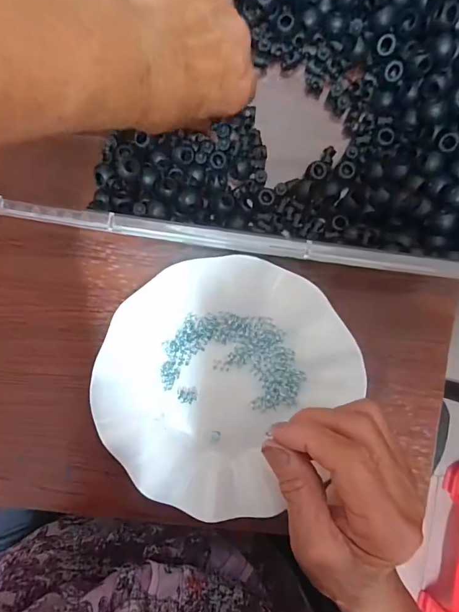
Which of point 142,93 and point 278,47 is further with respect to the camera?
point 278,47

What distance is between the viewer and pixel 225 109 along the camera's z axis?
9.87 inches

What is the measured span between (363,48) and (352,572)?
0.324 meters

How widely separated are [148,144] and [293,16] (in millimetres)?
128

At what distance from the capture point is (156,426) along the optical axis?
288 millimetres

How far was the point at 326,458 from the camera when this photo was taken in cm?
18.7

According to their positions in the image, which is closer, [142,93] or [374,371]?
[142,93]

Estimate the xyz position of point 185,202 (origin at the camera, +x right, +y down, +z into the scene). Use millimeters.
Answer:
(-30, -65, 277)

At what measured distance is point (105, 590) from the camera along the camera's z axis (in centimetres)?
20.0

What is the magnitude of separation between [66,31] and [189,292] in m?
0.163

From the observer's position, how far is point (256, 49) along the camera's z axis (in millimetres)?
306

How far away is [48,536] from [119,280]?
24.1cm

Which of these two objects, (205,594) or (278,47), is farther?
(278,47)

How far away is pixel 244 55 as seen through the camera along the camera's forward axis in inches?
9.53

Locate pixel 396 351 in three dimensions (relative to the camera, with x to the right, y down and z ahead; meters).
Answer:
(0.128, 0.037, 0.314)

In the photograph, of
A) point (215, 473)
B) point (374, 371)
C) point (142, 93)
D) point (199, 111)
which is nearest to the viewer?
point (142, 93)

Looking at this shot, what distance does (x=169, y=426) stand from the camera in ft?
0.949

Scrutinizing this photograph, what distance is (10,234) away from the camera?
31.1 cm

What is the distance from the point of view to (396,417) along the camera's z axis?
30.8 cm

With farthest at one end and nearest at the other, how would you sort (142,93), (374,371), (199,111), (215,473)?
(374,371) → (215,473) → (199,111) → (142,93)

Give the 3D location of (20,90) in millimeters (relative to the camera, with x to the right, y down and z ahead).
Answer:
(-69, -69, 141)

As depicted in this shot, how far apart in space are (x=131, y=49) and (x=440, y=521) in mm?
960

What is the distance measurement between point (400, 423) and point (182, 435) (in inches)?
6.64
